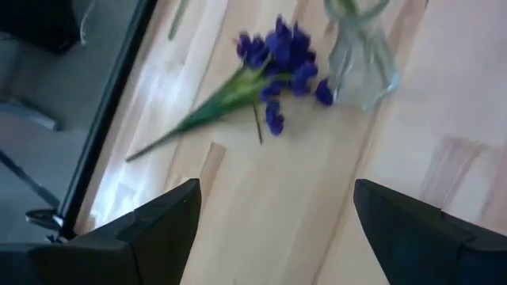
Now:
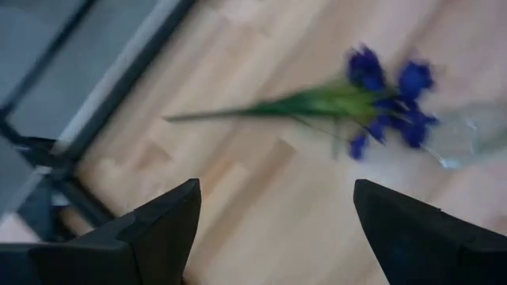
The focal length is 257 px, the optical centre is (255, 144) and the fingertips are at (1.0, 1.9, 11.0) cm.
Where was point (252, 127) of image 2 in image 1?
[190, 141]
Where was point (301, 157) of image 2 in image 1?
[232, 151]
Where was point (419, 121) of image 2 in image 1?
[300, 76]
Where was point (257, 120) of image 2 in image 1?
[192, 133]
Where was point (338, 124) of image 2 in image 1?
[256, 110]
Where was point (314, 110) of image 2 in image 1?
[225, 105]
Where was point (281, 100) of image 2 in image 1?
[200, 108]
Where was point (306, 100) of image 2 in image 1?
[219, 99]
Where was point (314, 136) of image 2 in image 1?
[240, 129]
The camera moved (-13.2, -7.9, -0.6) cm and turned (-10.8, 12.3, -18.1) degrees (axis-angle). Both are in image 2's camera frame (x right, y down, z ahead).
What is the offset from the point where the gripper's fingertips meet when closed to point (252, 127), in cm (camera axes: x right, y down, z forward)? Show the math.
In image 1: (190, 141)
Lens distortion: small
With the camera's turn undone = (190, 141) rotated by (10.8, -12.3, 18.1) degrees = (138, 58)
Shift in x = 138 - 252 = -114 px
Pixels from centre = 138 - 255 = -117 px
Depth = (focal length × move right - pixels from centre × move ahead) / shift = (257 × (-13.2) - (-117) × (-0.6)) / (-114) = (-3392.4 - 70.2) / (-114) = -3462.6 / (-114) = 30.4 cm
Right of the camera = (x - centre x) × depth / focal length = (252 - 255) × 30.4 / 257 = -0.4 cm
Down from the camera = (y - centre y) × depth / focal length = (127 - 144) × 30.4 / 257 = -2.0 cm
Offset = (right, down, depth) - fingertips = (-0.4, -2.0, 30.4) - (1.0, 1.9, 11.0) = (-1.4, -3.9, 19.4) cm
Is that point where the fingertips would close? no
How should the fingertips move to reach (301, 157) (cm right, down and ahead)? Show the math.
In image 1: (232, 151)
Lens distortion: small
With the camera's turn undone = (232, 151) rotated by (10.8, -12.3, 18.1) degrees = (181, 85)
Shift in x = 181 - 301 = -120 px
Pixels from centre = 181 - 255 = -74 px
Depth = (focal length × move right - pixels from centre × move ahead) / shift = (257 × (-13.2) - (-74) × (-0.6)) / (-120) = (-3392.4 - 44.4) / (-120) = -3436.8 / (-120) = 28.6 cm
Right of the camera = (x - centre x) × depth / focal length = (301 - 255) × 28.6 / 257 = 5.1 cm
Down from the camera = (y - centre y) × depth / focal length = (157 - 144) × 28.6 / 257 = 1.4 cm
Offset = (right, down, depth) - fingertips = (5.1, 1.4, 28.6) - (1.0, 1.9, 11.0) = (4.1, -0.5, 17.6) cm
Is that point where the fingertips would close? no
